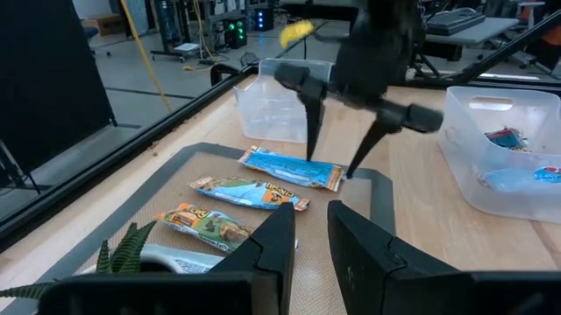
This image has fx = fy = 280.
distance camera to pixel [154, 189]: 34.5 cm.
pixel [154, 195] minus pixel [74, 233] depth: 5.1 cm.
pixel [8, 193] or pixel [104, 125] farther away: Pixel [104, 125].
point-to-point distance pixel [257, 31]–pixel [74, 233]: 577.5 cm.
camera-to-pixel [257, 31] distance: 545.5 cm.
depth reading for pixel [297, 76]: 31.6 cm.
direct distance pixel [154, 195]–pixel [104, 125]: 242.0 cm.
